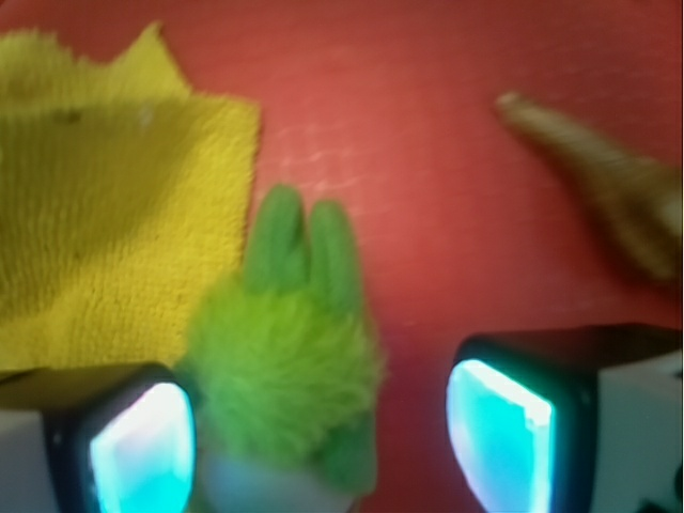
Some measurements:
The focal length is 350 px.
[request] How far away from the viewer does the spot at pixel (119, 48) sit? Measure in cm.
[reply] About 9.8 centimetres.
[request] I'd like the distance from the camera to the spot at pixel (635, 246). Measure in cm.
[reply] Its depth is about 8.0 centimetres.
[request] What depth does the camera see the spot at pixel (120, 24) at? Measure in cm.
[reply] About 9.9 centimetres.
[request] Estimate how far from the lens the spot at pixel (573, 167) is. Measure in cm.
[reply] Roughly 8.9 centimetres from the viewpoint.
